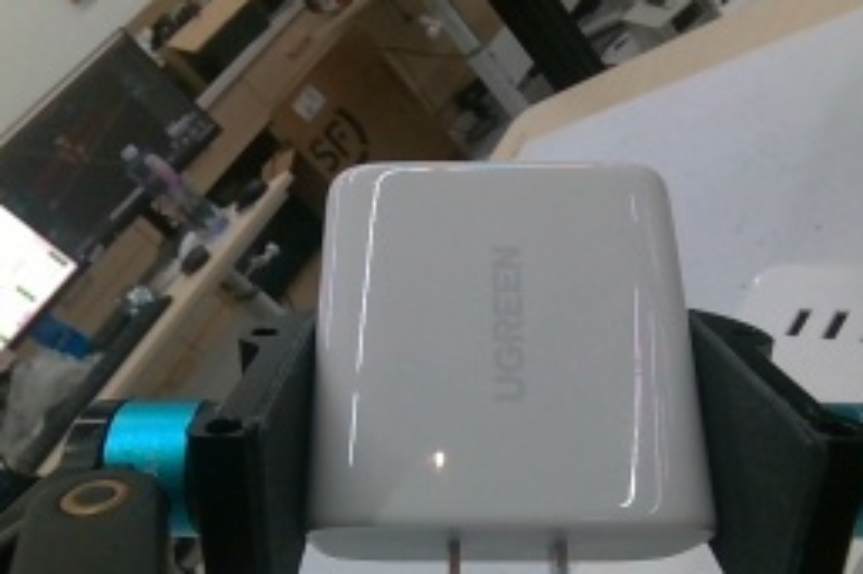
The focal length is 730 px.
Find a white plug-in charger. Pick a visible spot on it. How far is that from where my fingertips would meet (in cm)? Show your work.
Where the fingertips would meet: pixel (500, 399), depth ≈ 11.2 cm
White plug-in charger: pixel (508, 444), depth ≈ 9.2 cm
Ahead = object depth - fingertip depth = 9.2 - 11.2 = -2.0 cm
Right of the fingertips ≈ -0.1 cm
Down from the fingertips ≈ 0.5 cm
Distance = √(ahead² + right² + down²) = √((-2.0)² + (-0.1)² + 0.5²) = 2.1 cm
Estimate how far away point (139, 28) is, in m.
3.300
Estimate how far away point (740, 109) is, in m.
0.448
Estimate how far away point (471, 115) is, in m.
3.159
